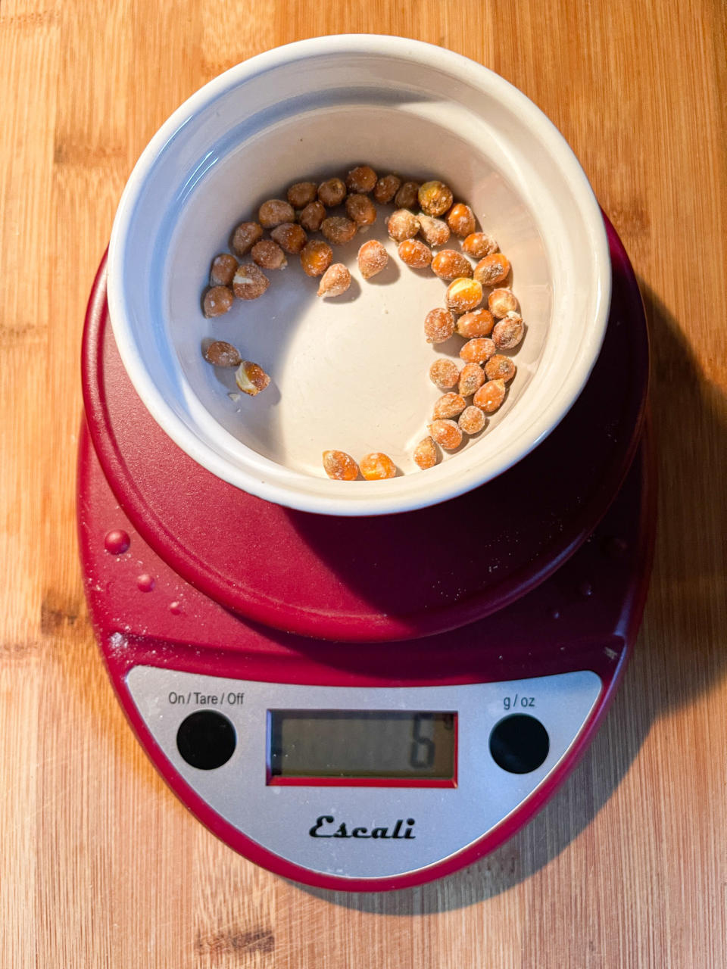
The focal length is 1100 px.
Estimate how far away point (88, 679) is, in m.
0.30
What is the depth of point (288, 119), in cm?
26.2
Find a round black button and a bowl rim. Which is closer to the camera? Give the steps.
Round black button: pixel (206, 739), depth ≈ 28.3 cm
Bowl rim: pixel (352, 491), depth ≈ 22.7 cm
Comparison: 22.7 < 28.3
Answer: bowl rim
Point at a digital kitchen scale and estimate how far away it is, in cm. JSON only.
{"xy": [369, 628], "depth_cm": 26.3}
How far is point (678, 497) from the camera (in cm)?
30.5
